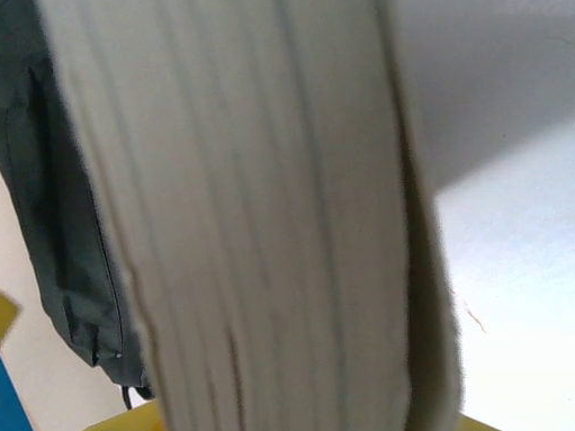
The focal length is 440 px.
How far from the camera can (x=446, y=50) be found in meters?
0.20

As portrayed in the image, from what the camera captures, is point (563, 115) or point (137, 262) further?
point (563, 115)

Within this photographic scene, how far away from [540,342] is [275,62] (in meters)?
0.22

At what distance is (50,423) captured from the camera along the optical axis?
28.35 inches

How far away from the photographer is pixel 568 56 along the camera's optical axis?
6.79 inches

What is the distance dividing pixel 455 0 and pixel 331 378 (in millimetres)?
197

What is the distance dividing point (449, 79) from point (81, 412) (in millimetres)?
806

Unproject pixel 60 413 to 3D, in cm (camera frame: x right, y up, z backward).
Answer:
(-38.6, -33.7, -73.4)

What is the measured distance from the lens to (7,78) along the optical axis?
0.38 m

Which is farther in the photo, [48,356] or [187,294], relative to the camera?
[48,356]

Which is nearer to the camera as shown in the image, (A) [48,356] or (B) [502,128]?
(B) [502,128]

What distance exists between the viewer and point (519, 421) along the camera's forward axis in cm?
22.9

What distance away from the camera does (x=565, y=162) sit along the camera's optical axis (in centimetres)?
18.3

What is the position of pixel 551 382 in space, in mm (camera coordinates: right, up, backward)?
(129, -81, -210)

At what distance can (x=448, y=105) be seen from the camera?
21.1cm

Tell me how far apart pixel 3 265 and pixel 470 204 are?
840 mm

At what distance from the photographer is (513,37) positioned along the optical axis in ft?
0.60
